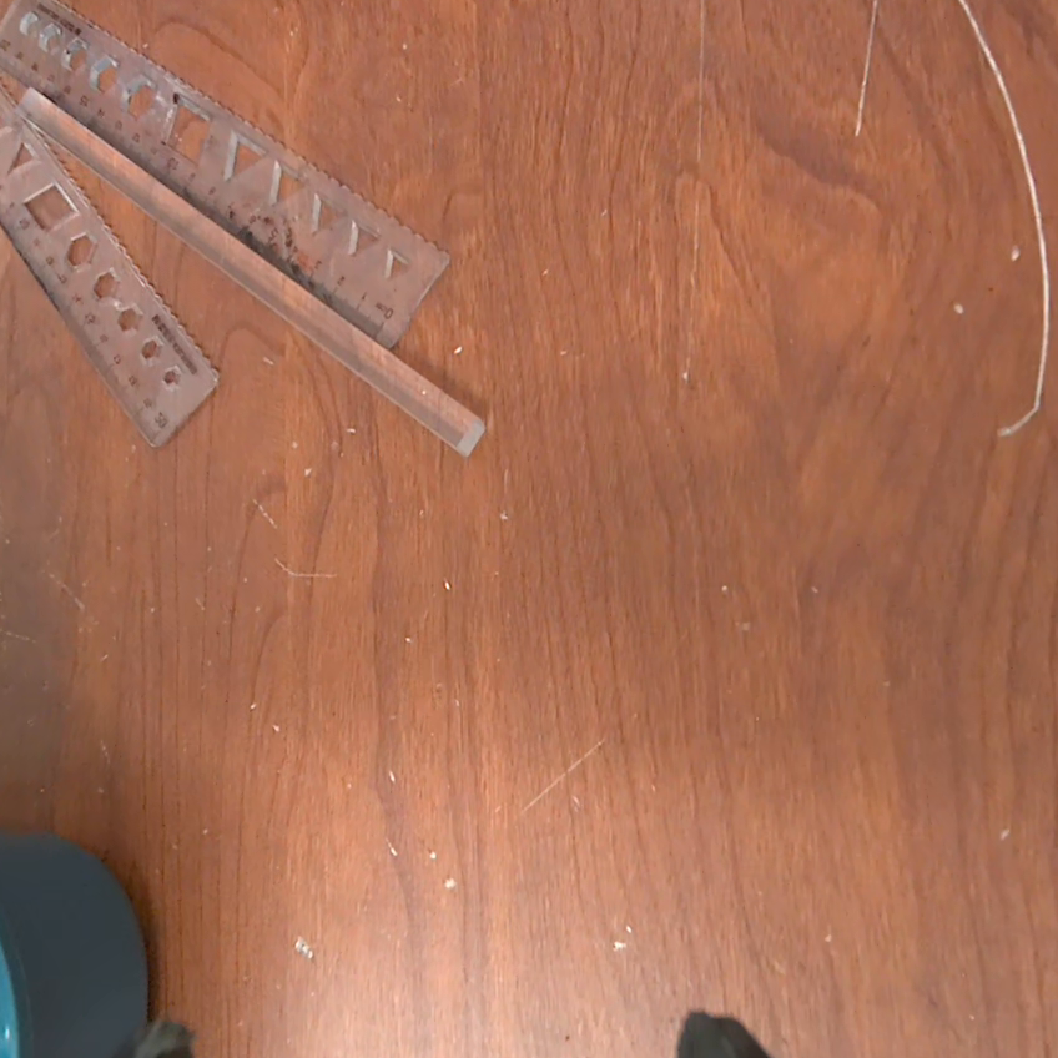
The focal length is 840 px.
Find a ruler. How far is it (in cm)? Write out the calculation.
Location: (270, 196)
Edge pixels: (187, 200), (241, 119)
Span in the image = √((241 - 187)² + (200 - 119)²) = 97 px
Real span ≈ 3.0 cm
Distance = focal length · real span / span in the image = 840 · 3.0 / 97 = 26.0 cm
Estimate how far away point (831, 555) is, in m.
0.203
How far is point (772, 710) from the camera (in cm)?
20.3
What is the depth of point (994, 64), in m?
0.205
